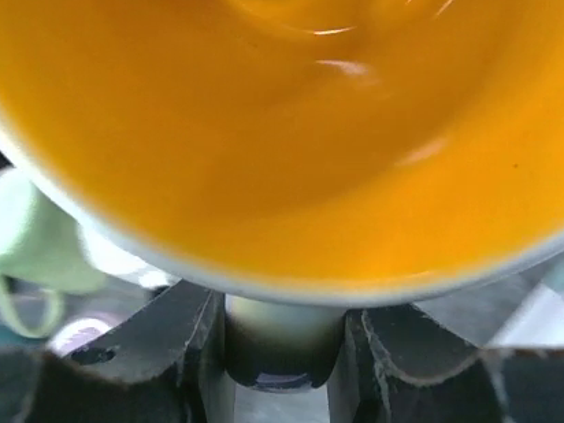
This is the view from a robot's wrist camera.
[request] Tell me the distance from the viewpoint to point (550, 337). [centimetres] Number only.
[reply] 29.5
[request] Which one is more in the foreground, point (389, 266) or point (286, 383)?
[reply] point (389, 266)
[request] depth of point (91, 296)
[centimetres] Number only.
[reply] 48.8
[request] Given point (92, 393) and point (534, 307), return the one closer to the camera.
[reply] point (92, 393)
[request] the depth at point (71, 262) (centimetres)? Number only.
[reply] 45.4
